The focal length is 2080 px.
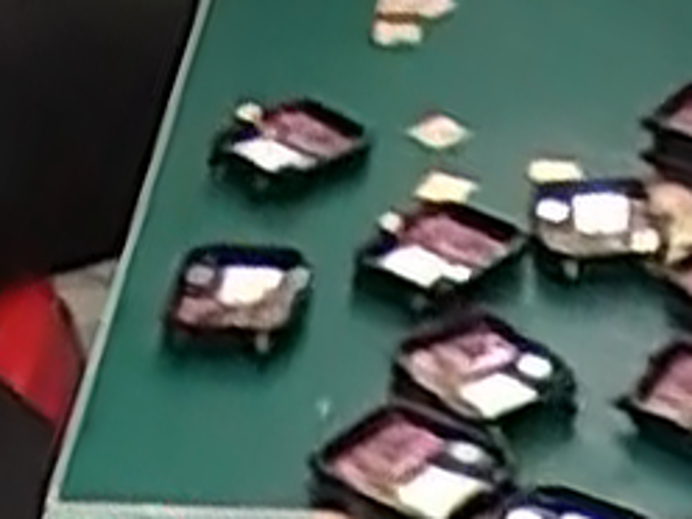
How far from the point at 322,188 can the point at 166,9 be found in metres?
0.435

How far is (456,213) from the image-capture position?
2.035 feet

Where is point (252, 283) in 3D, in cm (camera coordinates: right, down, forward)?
(-2.7, 0.7, 59.2)

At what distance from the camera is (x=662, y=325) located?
1.878ft

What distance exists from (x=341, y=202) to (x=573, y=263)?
7.8 centimetres

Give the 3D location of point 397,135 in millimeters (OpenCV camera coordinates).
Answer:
(17, -40, 678)

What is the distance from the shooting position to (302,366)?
1.864ft

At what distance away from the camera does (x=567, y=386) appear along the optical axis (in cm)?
54.8

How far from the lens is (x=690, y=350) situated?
22.01 inches

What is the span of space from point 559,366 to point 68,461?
0.431ft

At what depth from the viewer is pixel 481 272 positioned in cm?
59.7

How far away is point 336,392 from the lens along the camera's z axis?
0.553m

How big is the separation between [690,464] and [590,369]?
0.041m

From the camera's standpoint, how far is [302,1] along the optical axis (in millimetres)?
800

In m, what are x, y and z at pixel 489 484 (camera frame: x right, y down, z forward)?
(0.035, 0.055, 0.518)

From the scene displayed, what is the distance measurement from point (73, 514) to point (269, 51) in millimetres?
299

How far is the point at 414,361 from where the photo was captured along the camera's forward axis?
21.94 inches
